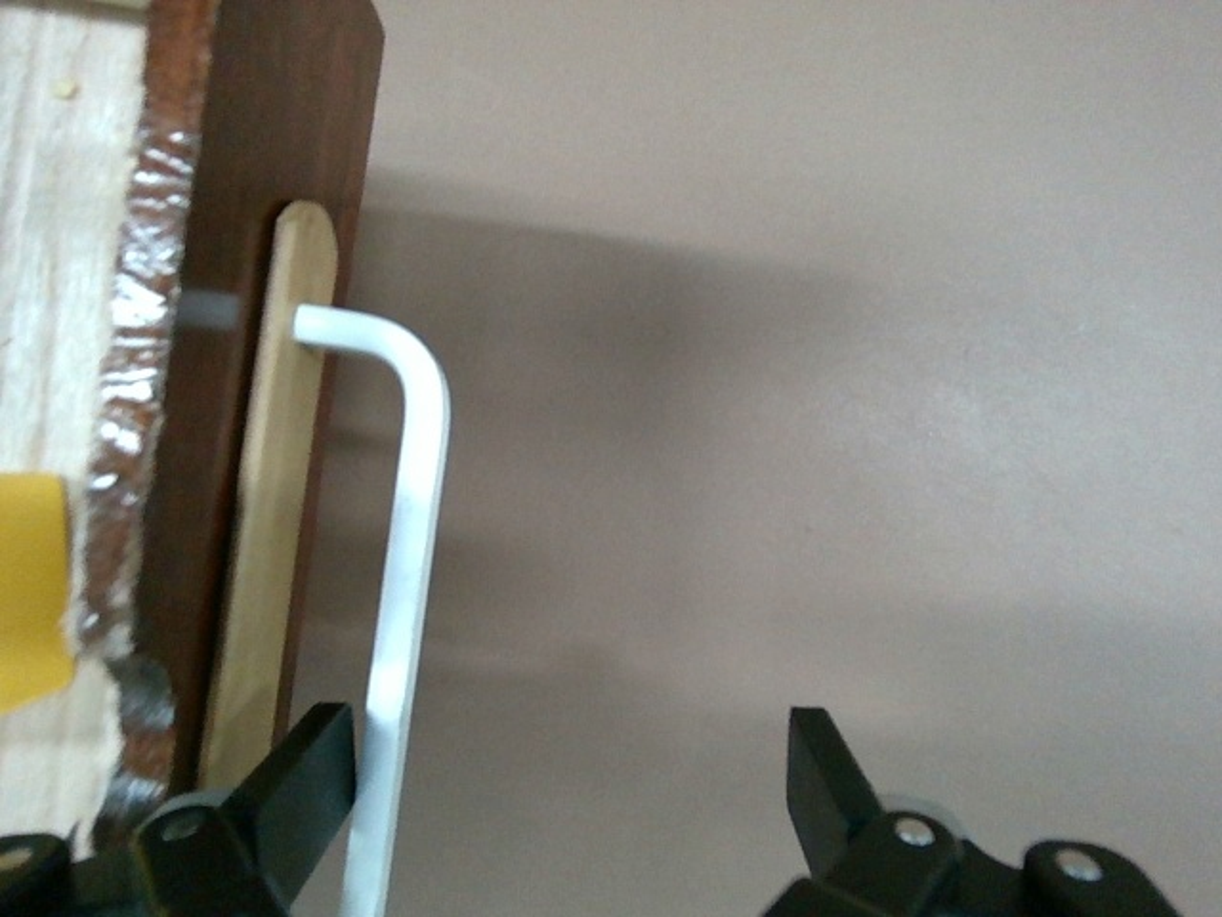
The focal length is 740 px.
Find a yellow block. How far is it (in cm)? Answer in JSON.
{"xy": [35, 663], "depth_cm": 16.3}
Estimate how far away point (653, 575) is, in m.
0.292
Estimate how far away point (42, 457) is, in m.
0.179
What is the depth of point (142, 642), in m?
0.115
